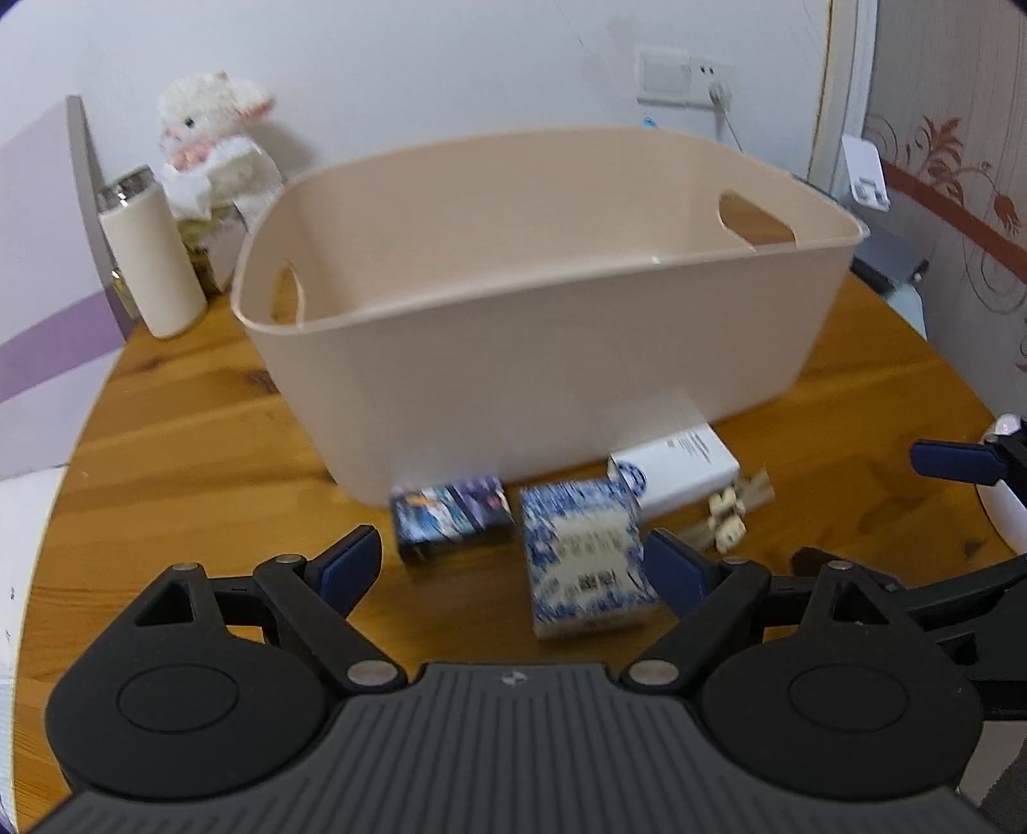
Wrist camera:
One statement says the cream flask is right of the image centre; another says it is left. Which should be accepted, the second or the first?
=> The second.
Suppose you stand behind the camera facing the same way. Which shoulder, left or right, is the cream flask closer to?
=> Left.
